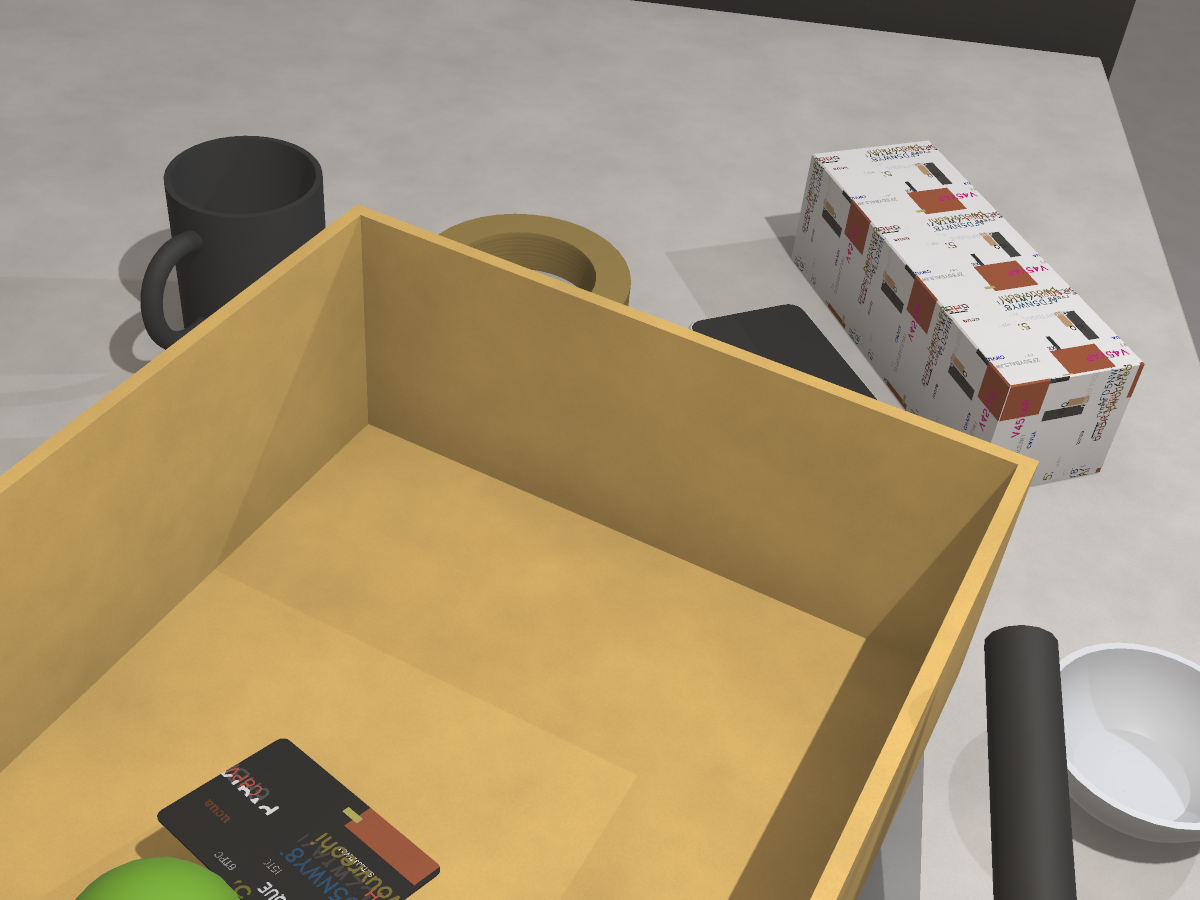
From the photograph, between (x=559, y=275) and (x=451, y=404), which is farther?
(x=559, y=275)

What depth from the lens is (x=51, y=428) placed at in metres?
0.677

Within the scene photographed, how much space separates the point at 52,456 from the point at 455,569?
188 mm

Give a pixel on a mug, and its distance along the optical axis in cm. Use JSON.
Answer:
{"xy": [225, 239], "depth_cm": 67.0}

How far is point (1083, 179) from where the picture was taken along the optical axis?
926 millimetres

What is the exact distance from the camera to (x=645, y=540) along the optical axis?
645mm

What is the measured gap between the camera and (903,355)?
28.70 inches

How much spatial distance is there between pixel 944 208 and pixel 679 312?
0.149 meters

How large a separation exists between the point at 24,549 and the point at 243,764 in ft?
0.347

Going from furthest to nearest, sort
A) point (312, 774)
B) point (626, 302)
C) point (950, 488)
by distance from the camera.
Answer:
point (626, 302) → point (950, 488) → point (312, 774)

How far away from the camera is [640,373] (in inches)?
23.21

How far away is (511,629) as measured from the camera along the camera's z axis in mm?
603

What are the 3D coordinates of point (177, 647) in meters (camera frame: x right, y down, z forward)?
(-0.170, 0.079, 0.582)

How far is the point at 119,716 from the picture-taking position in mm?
555

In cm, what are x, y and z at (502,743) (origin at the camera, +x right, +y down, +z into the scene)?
(-3.8, 11.3, 56.0)

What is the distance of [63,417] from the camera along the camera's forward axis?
68.4 centimetres

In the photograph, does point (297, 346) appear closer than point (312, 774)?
No

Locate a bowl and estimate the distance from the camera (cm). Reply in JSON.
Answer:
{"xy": [1134, 739], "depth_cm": 58.5}

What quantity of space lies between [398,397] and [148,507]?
14.8 cm
